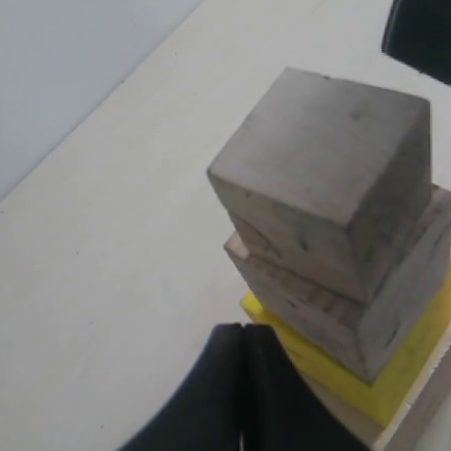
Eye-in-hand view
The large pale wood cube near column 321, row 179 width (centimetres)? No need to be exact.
Somewhere near 5 centimetres.
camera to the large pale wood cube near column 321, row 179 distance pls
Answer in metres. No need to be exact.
I'd estimate 0.11 metres.
